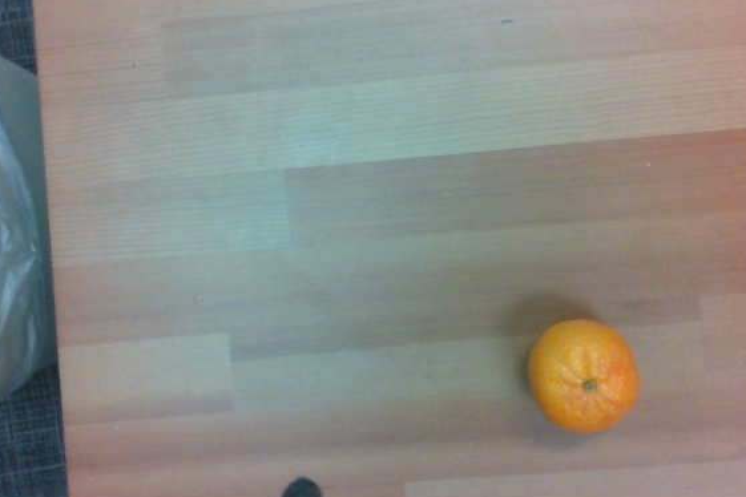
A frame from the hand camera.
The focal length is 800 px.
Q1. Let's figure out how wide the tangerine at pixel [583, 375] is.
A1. I'd put it at 5 centimetres.

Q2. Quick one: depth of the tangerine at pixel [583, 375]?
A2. The depth is 38 centimetres.

